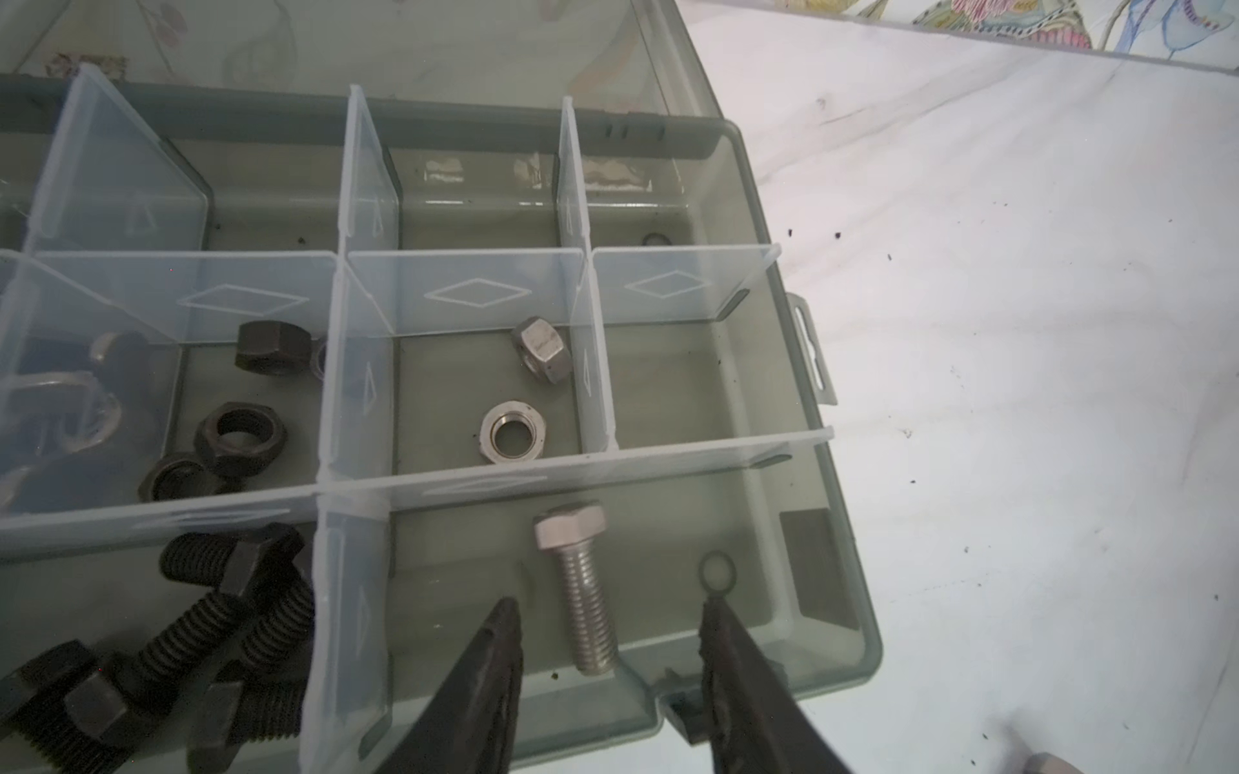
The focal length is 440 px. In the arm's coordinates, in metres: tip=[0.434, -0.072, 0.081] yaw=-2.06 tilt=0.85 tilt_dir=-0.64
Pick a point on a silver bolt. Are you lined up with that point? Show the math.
Silver bolt: at (565, 527)
Going straight down, the gripper lands at: (578, 603)
Offset right in the picture ≈ -0.005 m
Offset up in the picture ≈ 0.022 m
Picture right, in the arm's axes = (cos(yaw), sin(yaw)) = (cos(-2.06), sin(-2.06)) = (-0.470, -0.883)
Picture up, in the arm's axes = (-sin(yaw), cos(yaw)) = (0.883, -0.470)
Move = offset right × picture right + offset up × picture up = -0.005 × (-0.470, -0.883) + 0.022 × (0.883, -0.470) = (0.022, -0.006) m
Target = tip + move = (0.434, -0.072) + (0.022, -0.006) = (0.456, -0.078) m
Length of the move = √(0.022² + (-0.006)²) = 0.023 m
Lined up (within 0.02 m)? 0.023 ≥ 0.02, so no
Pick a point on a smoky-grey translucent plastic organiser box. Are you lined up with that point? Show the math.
Smoky-grey translucent plastic organiser box: at (397, 227)
Going straight down, the gripper lands at: (578, 603)
Offset right in the picture ≈ -0.080 m
Offset up in the picture ≈ 0.138 m
Picture right, in the arm's axes = (cos(yaw), sin(yaw)) = (cos(-2.06), sin(-2.06)) = (-0.470, -0.883)
Picture up, in the arm's axes = (-sin(yaw), cos(yaw)) = (0.883, -0.470)
Move = offset right × picture right + offset up × picture up = -0.080 × (-0.470, -0.883) + 0.138 × (0.883, -0.470) = (0.159, 0.006) m
Target = tip + move = (0.434, -0.072) + (0.159, 0.006) = (0.593, -0.066) m
Length of the move = √(0.159² + 0.006²) = 0.159 m
Lined up (within 0.02 m)? 0.159 ≥ 0.02, so no
